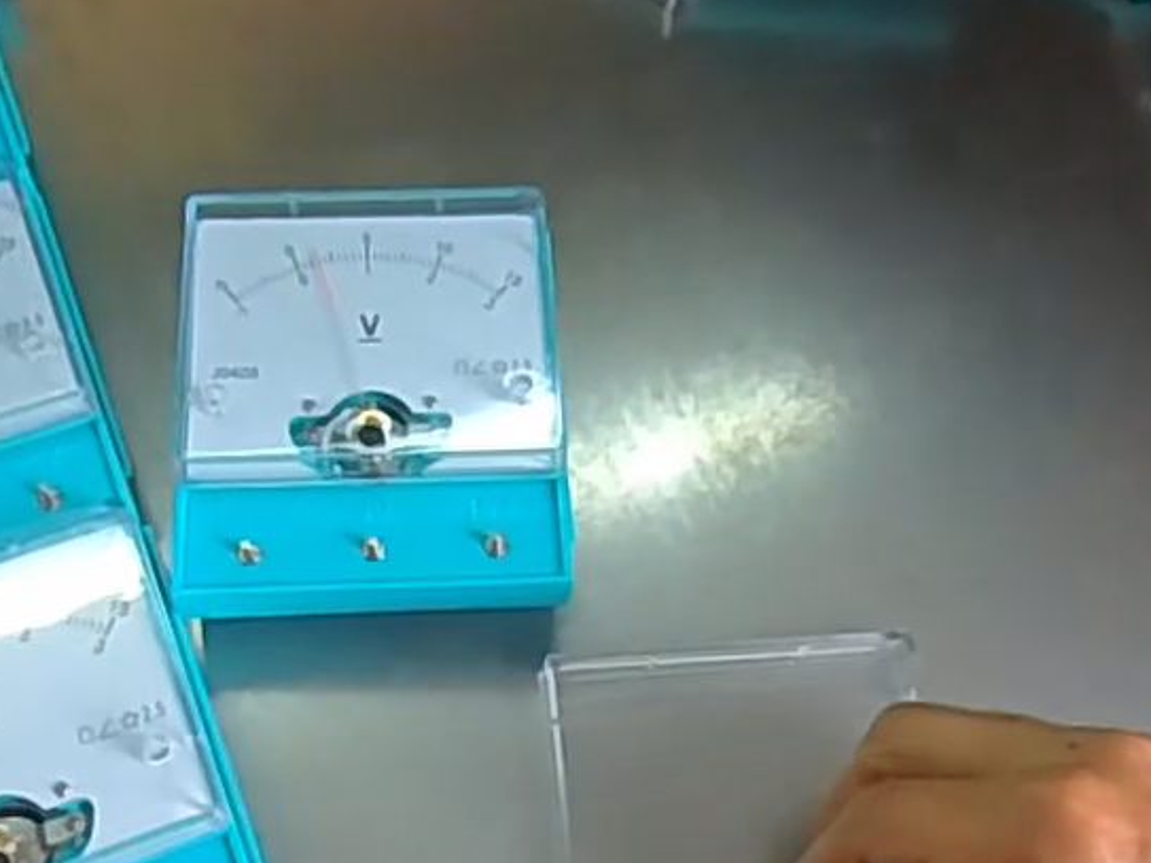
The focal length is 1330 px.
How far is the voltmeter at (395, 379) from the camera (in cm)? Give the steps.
Endpoints: (369, 191), (369, 614)
Actual size ~ 11.3 cm
Size in pixels = 614 - 191 = 423 px
Distance from the camera = focal length * actual size / size in pixels = 1330 * 11.3 / 423 = 35.5 cm
